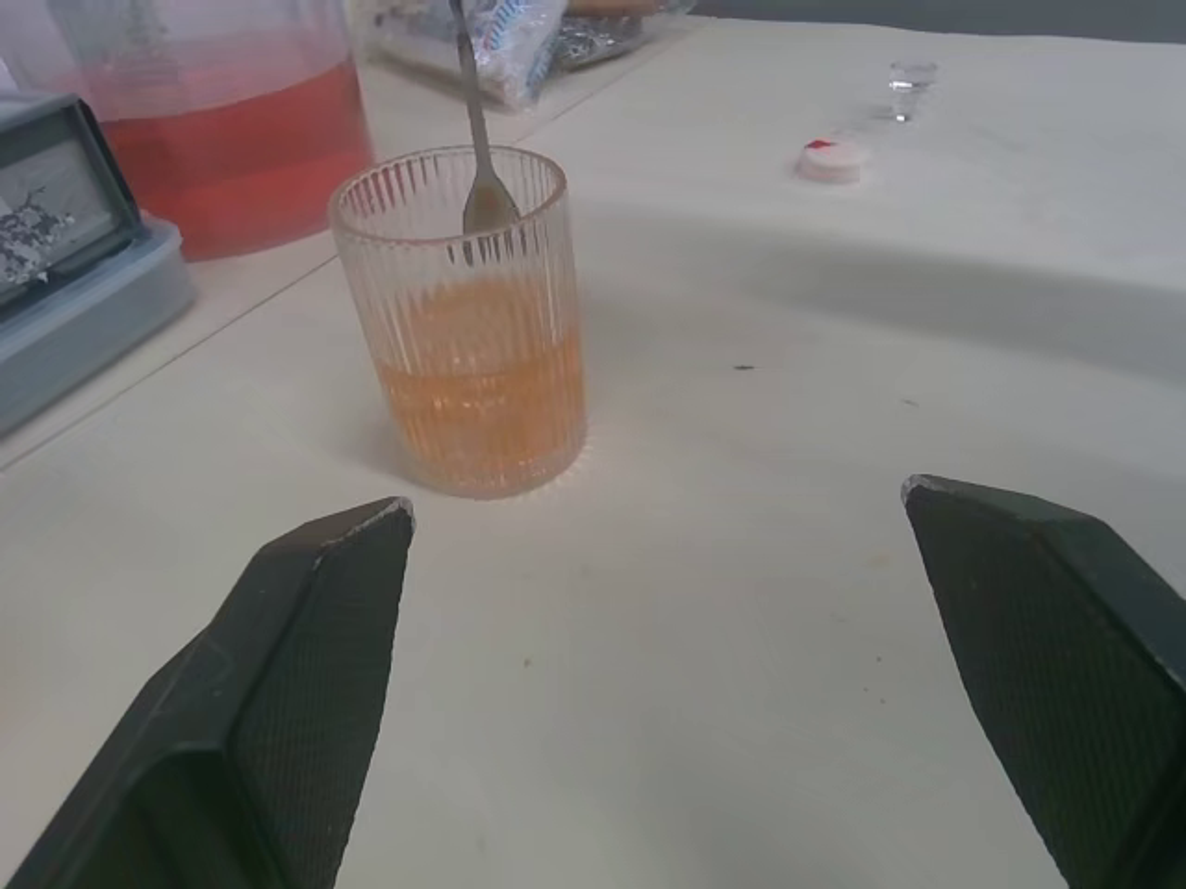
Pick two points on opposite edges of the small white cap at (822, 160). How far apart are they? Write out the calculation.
Physical size ≈ 3.5 cm
Edge pixels: (799, 158), (864, 164)
Size in pixels = √((864 - 799)² + (164 - 158)²) = 65 px
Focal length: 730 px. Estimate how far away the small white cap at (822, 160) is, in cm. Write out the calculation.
Depth = focal length × physical size / size in pixels = 730 × 3.5 / 65 = 39.3 cm
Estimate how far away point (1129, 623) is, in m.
0.061
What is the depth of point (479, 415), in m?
0.224
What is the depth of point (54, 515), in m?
0.252
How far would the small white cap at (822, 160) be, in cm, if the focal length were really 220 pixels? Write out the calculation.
Depth = focal length × physical size / size in pixels = 220 × 3.5 / 65 = 11.8 cm
